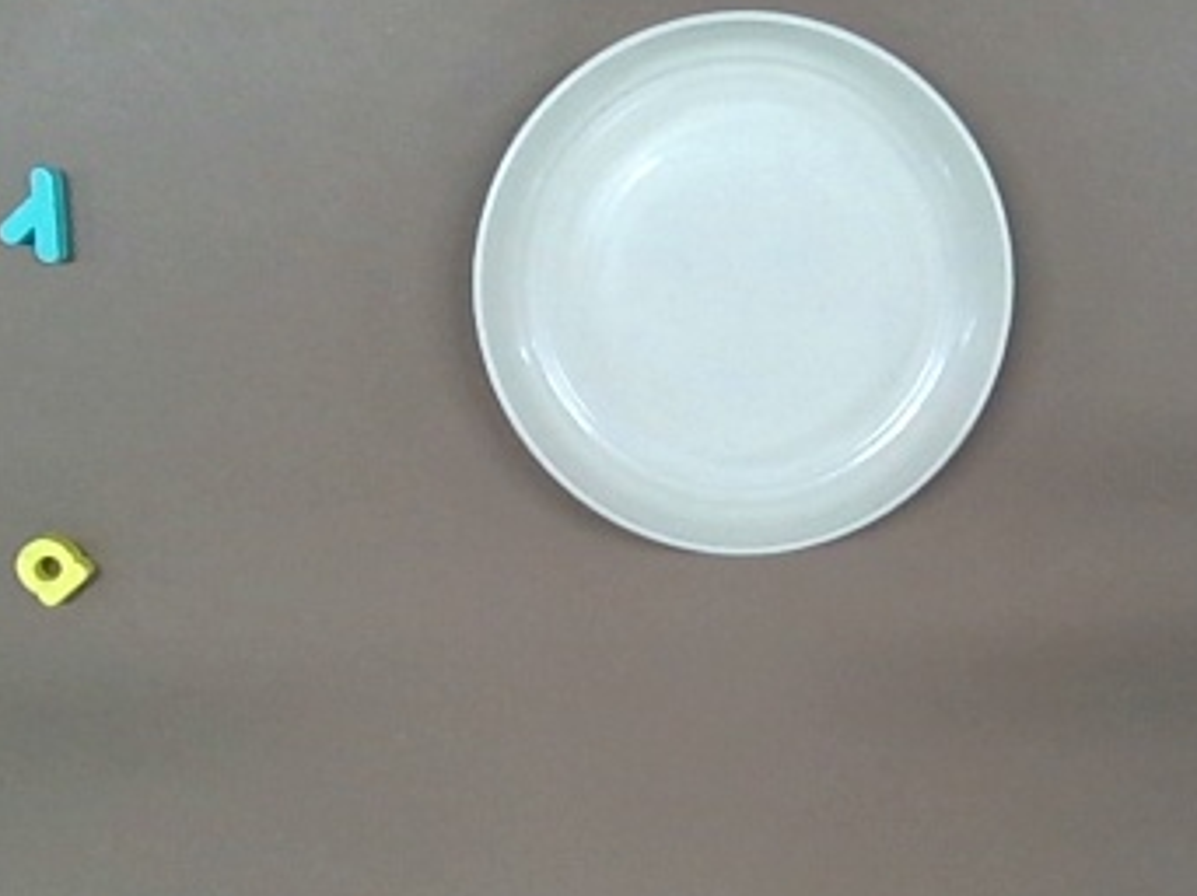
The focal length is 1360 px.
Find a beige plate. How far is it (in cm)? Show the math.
Position in the image: (743, 281)
Edges: (677, 23), (808, 546)
Apparent span = sqrt((808 - 677)^2 + (546 - 23)^2) = 539 px
Real span ≈ 19.9 cm
Distance from the camera = focal length * real span / apparent span = 1360 * 19.9 / 539 = 50.2 cm
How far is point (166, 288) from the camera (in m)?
0.523
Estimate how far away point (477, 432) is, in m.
0.538
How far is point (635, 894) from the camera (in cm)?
59.0
